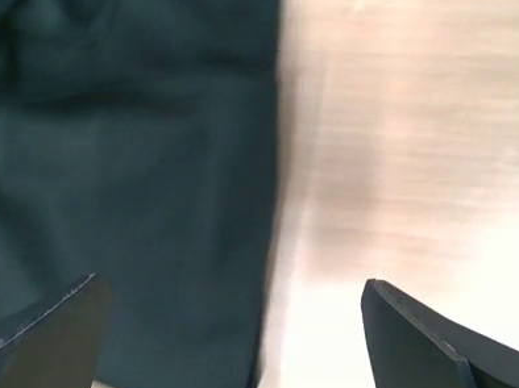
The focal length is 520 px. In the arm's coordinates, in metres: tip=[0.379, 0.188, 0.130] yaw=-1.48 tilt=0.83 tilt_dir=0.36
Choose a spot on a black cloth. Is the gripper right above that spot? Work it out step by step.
Black cloth: at (75, 91)
Spot straight below the gripper: (299, 244)
Error right in the picture ≈ -0.120 m
Error up in the picture ≈ 0.079 m
Picture right, in the arm's axes = (cos(yaw), sin(yaw)) = (cos(-1.48), sin(-1.48)) = (0.091, -0.996)
Picture up, in the arm's axes = (-sin(yaw), cos(yaw)) = (0.996, 0.091)
Move = error right · picture right + error up · picture up = -0.120 · (0.091, -0.996) + 0.079 · (0.996, 0.091) = (0.068, 0.127) m
Target = tip + move = (0.379, 0.188) + (0.068, 0.127) = (0.447, 0.315) m
Distance to move = √(0.068² + 0.127²) = 0.144 m
Lined up (within 0.02 m)? 0.144 ≥ 0.02, so no
